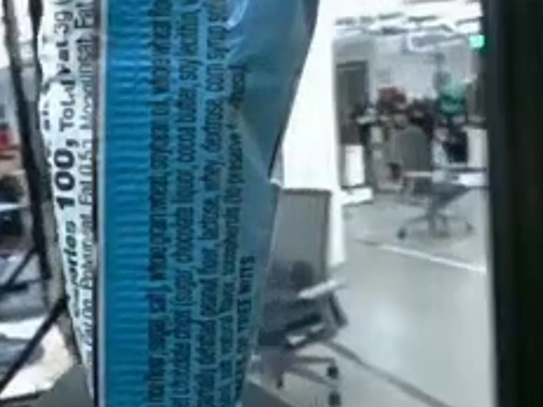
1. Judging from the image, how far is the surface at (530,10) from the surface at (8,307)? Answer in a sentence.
The straight-line distance between the surface at (530,10) and the surface at (8,307) is 2.375 m.
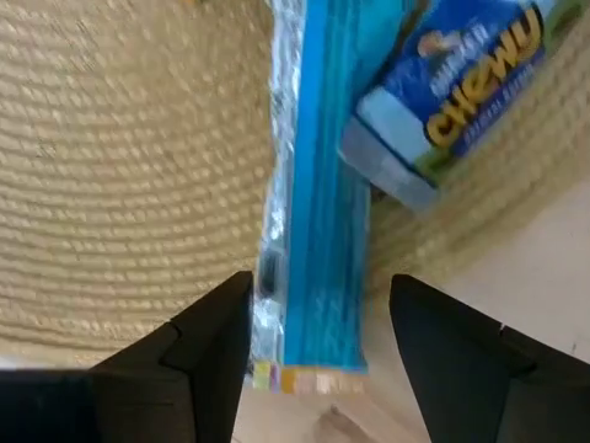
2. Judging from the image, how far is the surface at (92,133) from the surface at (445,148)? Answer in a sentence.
The straight-line distance between the surface at (92,133) and the surface at (445,148) is 0.109 m.
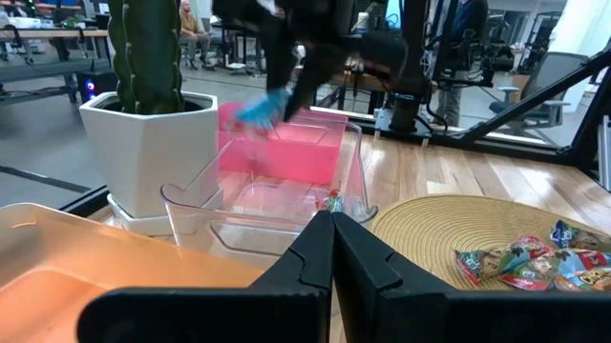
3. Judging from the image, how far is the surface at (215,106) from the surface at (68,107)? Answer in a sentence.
The straight-line distance between the surface at (215,106) and the surface at (68,107) is 4.229 m.
